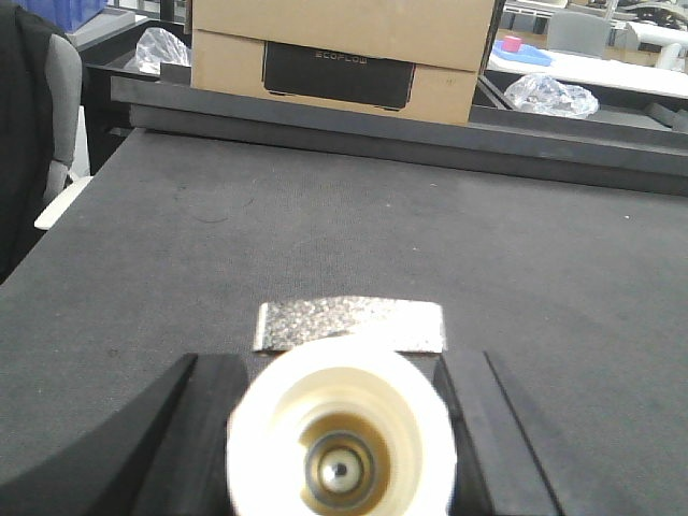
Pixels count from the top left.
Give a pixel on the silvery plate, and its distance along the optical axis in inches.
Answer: (349,326), 5 in
